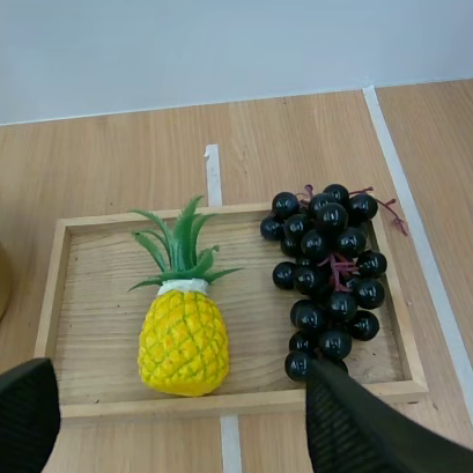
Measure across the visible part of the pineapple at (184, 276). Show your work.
Real size: about 11.9 cm
Endpoints: (181, 394), (186, 207)
Apparent size = sqrt((186 - 181)^2 + (394 - 207)^2) = 187 px
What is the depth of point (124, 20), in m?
0.377
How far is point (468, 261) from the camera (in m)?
0.348
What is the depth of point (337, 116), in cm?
43.7
